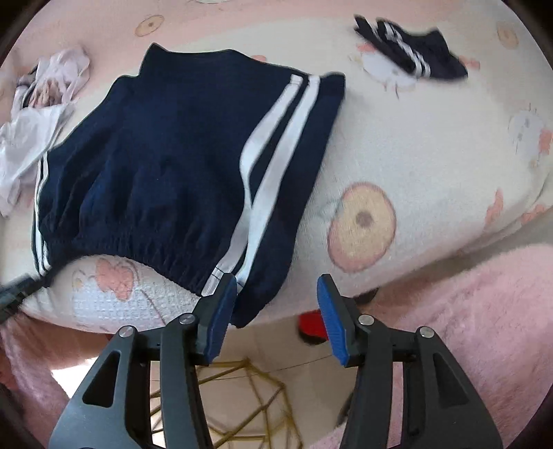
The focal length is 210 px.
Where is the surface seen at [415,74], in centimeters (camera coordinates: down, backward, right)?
(-20.5, -17.9, 18.3)

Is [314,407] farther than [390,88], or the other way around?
[314,407]

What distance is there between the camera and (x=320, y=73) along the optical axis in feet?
0.60

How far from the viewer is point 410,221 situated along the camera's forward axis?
140 mm

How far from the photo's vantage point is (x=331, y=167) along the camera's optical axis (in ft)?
0.51

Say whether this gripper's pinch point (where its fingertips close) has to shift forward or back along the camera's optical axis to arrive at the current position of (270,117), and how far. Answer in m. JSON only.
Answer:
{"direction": "forward", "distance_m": 0.028}

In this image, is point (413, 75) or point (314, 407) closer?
point (413, 75)

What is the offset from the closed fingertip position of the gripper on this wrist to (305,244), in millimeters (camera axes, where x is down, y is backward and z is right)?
(-27, -12, 18)

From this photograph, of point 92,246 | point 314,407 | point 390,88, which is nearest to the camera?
point 92,246

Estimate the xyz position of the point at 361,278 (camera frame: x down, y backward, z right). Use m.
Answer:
(0.033, -0.135, 0.058)

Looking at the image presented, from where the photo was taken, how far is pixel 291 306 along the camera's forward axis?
0.13 meters

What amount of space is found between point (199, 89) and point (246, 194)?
4.90 inches

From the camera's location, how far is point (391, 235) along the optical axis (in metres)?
0.14

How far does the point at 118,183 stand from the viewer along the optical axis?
0.14 metres

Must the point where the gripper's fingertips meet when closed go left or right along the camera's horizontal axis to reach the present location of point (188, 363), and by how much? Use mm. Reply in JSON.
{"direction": "left", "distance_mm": 29}

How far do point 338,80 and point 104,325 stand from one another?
0.31 metres

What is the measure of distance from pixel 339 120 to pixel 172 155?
0.14 m

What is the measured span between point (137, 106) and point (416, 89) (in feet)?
1.04

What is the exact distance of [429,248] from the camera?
0.14m

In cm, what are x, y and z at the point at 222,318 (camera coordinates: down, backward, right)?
(3.7, -8.2, -2.2)

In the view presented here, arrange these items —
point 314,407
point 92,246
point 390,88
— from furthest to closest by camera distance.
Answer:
1. point 314,407
2. point 390,88
3. point 92,246

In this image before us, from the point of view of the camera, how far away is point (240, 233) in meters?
0.14

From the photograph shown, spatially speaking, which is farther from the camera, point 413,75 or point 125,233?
point 413,75

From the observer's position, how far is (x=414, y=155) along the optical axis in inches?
5.98

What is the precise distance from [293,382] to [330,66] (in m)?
0.85

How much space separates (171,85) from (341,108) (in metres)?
0.17

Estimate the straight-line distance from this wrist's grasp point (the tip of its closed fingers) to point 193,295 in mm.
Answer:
58
